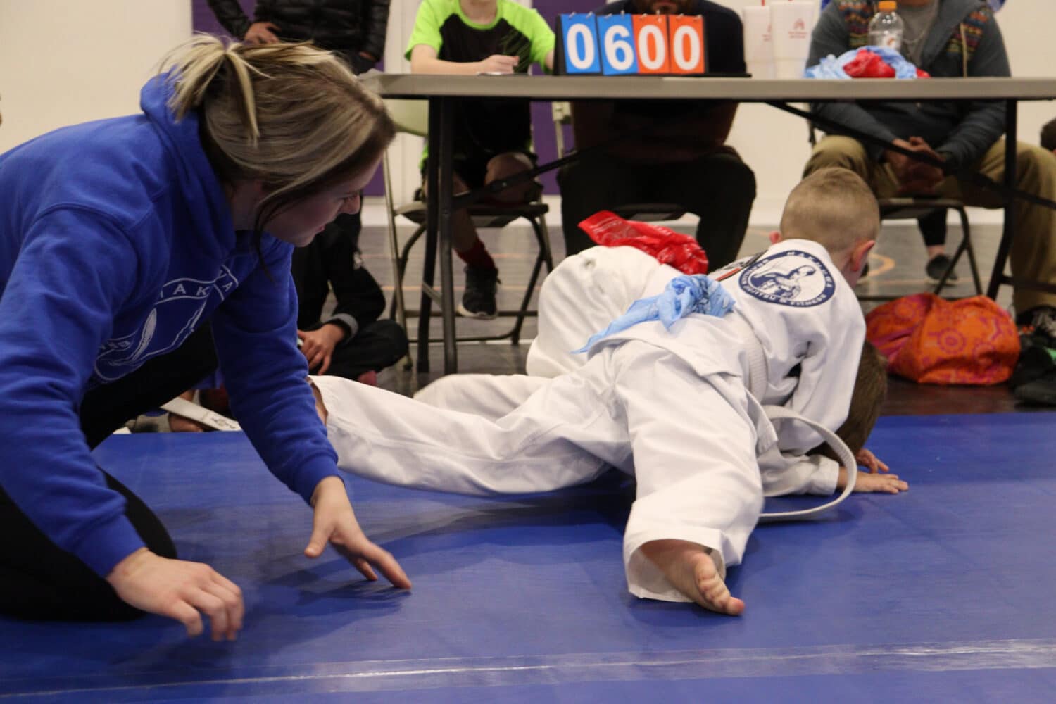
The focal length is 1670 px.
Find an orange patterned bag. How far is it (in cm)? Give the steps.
Position in the image: (945, 339)
Edge pixels: (866, 329), (1018, 350)
Size in the image = sqrt((1018 - 866)**2 + (350 - 329)**2) = 153 px
Physical size ~ 36.0 cm
Distance = focal length * physical size / size in the image = 1670 * 36.0 / 153 = 392.9 cm
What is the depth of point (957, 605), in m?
2.598
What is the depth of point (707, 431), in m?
2.751
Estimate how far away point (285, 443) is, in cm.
262.4
